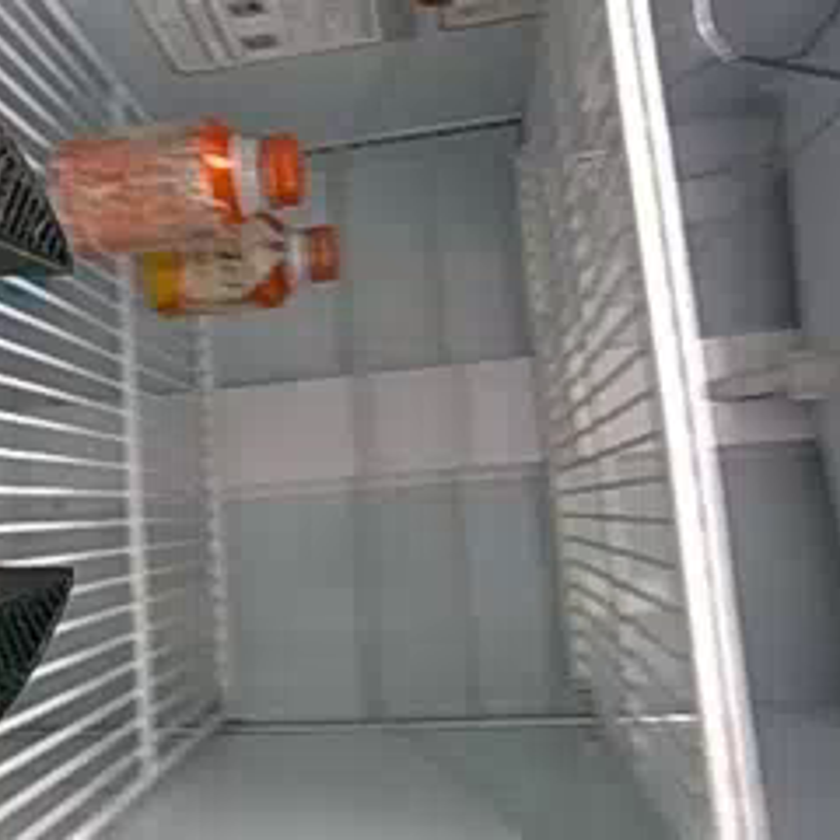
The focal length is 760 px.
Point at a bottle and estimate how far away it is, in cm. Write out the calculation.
Pixel: (159, 183)
Endpoints: (171, 128), (186, 238)
Size in pixels = √((186 - 171)² + (238 - 128)²) = 111 px
Physical size ≈ 5.5 cm
Distance = focal length × physical size / size in pixels = 760 × 5.5 / 111 = 37.7 cm
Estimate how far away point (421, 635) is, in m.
0.618
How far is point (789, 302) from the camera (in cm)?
58.1
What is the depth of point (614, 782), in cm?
42.7
